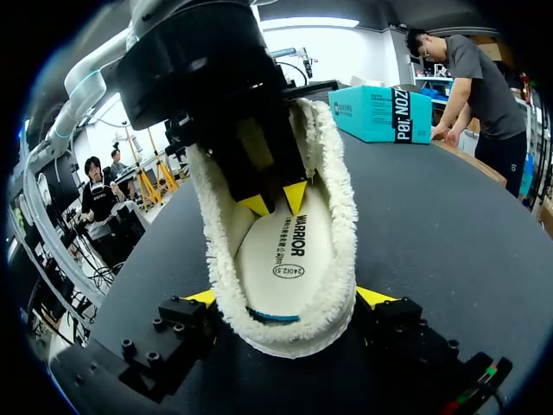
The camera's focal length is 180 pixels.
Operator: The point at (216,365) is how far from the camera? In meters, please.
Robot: 0.077 metres.
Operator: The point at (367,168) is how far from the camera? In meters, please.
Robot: 0.263 metres.
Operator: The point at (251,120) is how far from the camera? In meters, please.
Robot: 0.110 metres.
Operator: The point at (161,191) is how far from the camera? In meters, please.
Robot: 2.738 metres.
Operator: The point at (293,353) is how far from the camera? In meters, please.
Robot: 0.063 metres.
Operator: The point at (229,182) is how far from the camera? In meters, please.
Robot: 0.132 metres.
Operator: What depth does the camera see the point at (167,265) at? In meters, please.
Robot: 0.154 metres.
